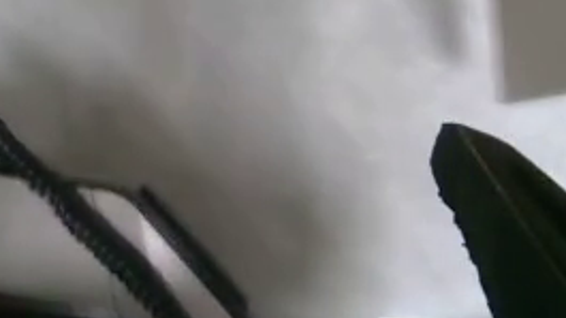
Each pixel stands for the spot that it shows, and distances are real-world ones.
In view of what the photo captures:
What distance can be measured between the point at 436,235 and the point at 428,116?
0.382 feet

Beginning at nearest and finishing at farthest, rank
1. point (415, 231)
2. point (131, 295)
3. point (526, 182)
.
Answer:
point (526, 182) → point (131, 295) → point (415, 231)

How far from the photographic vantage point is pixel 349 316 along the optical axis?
732mm

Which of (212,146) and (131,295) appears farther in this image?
(212,146)

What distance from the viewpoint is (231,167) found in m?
0.729

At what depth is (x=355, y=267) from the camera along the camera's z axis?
731 mm

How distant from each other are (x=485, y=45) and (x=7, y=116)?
0.495 meters

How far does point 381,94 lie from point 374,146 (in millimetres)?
51

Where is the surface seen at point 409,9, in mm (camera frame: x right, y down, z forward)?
(118, -147, 729)

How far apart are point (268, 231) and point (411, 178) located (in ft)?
0.486

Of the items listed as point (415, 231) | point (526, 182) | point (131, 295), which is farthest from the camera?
point (415, 231)

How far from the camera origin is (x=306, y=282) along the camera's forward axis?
2.399 ft

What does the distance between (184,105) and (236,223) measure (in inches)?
5.25

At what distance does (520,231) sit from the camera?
0.101 meters

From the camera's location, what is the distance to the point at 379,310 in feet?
2.399

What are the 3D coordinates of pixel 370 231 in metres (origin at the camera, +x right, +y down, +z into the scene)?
(0.082, 0.072, 0.729)

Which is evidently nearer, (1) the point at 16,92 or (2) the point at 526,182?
(2) the point at 526,182

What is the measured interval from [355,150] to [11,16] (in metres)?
0.397

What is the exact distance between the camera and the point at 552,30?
0.468m

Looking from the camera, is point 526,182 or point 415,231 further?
point 415,231

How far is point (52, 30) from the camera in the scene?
0.732m

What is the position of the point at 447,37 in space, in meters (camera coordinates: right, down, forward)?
(0.153, -0.118, 0.728)

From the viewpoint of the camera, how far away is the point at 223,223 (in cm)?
73.0
